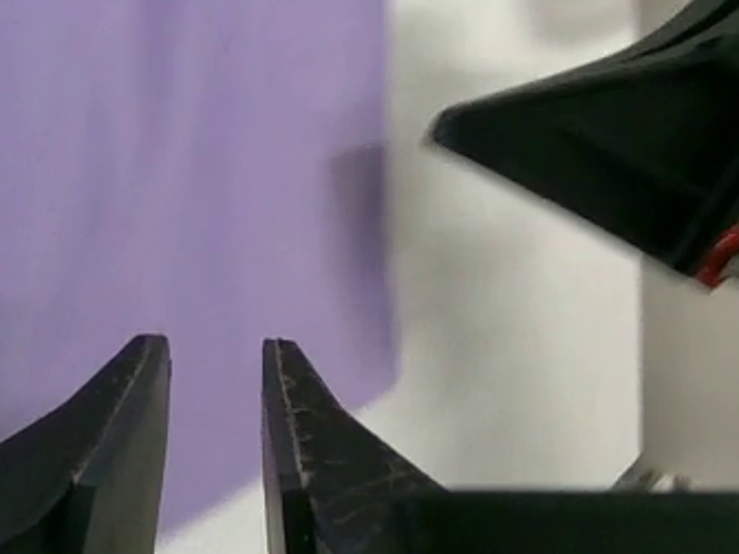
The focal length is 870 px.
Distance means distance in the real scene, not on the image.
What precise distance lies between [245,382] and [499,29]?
25.3cm

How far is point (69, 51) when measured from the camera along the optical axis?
229mm

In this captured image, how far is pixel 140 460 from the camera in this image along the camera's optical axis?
0.406ft

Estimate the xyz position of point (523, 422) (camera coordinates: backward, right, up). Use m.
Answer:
(-0.513, 0.086, -0.083)

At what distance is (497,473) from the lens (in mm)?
486

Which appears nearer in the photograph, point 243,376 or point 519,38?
point 243,376

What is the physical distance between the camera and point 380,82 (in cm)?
36.4

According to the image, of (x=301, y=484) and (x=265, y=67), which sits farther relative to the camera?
(x=265, y=67)

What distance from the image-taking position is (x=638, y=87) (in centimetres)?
28.1

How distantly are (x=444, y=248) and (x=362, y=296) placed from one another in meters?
0.074

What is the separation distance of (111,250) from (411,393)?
19.1 cm

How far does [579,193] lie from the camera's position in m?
0.285

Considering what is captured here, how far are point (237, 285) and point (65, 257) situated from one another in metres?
0.074

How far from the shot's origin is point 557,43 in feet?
1.717

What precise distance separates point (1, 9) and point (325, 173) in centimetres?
14.9

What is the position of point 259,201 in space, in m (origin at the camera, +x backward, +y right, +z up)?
(-0.301, -0.039, 0.026)

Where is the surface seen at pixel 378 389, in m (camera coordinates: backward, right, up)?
(-0.375, 0.003, -0.048)

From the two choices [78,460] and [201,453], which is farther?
[201,453]

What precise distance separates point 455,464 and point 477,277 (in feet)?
0.309

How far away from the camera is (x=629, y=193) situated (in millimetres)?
287

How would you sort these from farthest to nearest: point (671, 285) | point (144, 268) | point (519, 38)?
1. point (671, 285)
2. point (519, 38)
3. point (144, 268)

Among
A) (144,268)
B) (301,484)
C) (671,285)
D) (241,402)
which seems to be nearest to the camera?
(301,484)

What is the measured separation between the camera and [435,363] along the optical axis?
418 mm
